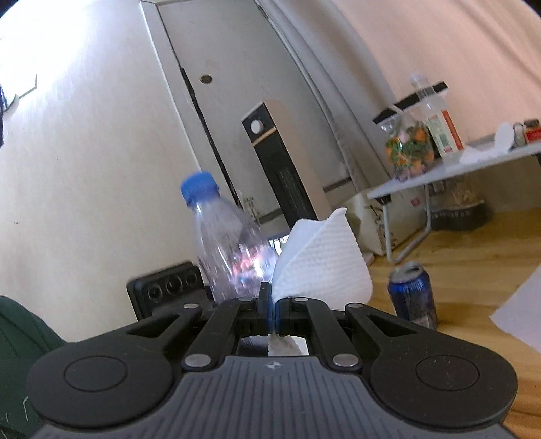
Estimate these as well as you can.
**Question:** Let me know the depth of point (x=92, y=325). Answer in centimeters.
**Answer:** 57

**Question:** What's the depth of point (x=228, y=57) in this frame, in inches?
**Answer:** 31

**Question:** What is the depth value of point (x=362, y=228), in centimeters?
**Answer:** 70

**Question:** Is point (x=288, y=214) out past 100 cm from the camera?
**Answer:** No

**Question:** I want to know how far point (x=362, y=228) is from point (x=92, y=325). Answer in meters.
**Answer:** 0.86

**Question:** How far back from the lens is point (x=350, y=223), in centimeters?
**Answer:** 73

